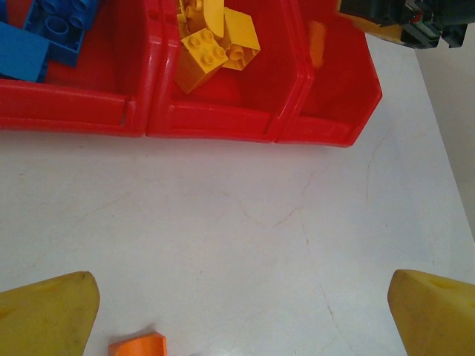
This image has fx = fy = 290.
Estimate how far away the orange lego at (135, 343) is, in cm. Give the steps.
Physical size ≈ 3.5 cm
Opposite edges: (111, 343), (165, 343)
Size in the image = 165 − 111 = 54 px
Depth = focal length × physical size ÷ size in the image = 290 × 3.5 ÷ 54 = 18.8 cm
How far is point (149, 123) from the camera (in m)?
0.197
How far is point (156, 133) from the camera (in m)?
0.205
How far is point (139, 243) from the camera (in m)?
0.211
